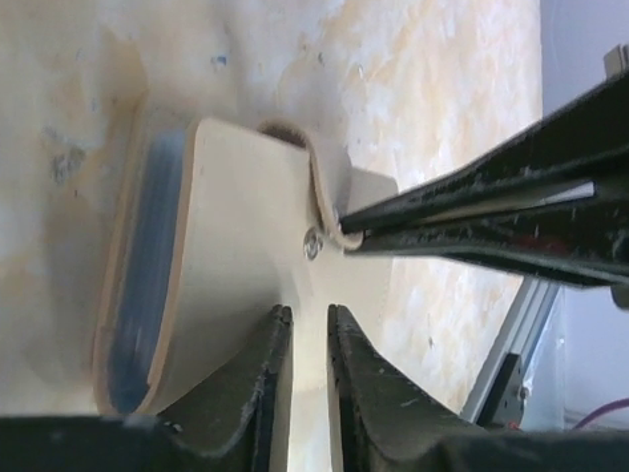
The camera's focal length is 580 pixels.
Say someone nudges the credit cards at 138,262 straight toward the middle of the picture. Would it slide right or left? Format: JSON
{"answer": "right"}
To centre the credit cards at 138,262 in the next shot, should the wrist yaw left or right? Format: JSON
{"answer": "left"}
